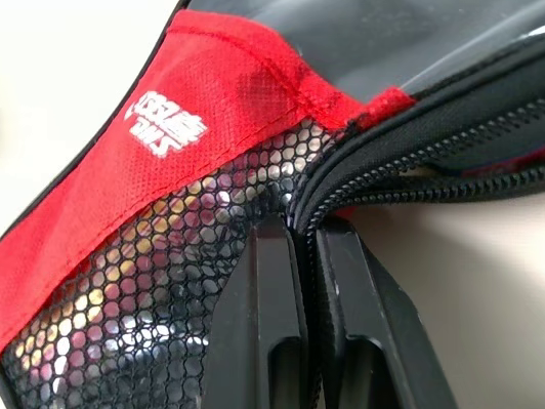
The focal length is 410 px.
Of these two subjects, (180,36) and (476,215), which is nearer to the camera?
(476,215)

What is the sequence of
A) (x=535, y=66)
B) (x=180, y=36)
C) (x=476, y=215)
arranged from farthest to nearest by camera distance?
(x=180, y=36) > (x=476, y=215) > (x=535, y=66)

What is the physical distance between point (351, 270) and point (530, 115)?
0.04 meters

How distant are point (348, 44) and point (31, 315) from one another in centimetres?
11.1

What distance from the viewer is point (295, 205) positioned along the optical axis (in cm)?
9.3

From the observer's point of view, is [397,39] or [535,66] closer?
[535,66]

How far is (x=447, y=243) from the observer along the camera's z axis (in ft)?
0.32

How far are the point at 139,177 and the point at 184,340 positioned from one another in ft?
0.14

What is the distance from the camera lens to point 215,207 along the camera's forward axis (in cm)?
9.9

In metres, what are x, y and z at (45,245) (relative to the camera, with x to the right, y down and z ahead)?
(-0.063, 0.011, 0.110)

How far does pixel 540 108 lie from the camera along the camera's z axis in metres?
0.07

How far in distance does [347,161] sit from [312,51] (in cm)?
4.5

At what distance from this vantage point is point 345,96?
0.319 ft

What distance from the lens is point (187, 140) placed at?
0.10 m

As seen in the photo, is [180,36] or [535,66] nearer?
[535,66]

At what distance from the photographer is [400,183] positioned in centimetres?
9.3

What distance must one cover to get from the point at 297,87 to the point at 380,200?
1.35 inches

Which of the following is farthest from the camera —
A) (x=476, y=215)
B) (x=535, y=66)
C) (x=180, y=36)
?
(x=180, y=36)

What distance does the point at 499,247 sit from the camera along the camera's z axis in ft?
0.30

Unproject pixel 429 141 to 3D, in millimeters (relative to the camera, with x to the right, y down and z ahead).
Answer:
(28, -11, 72)

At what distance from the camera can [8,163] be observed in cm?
18.9

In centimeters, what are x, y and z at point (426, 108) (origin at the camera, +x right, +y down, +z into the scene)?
(2.6, -1.6, 6.9)

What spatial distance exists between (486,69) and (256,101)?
0.05 metres
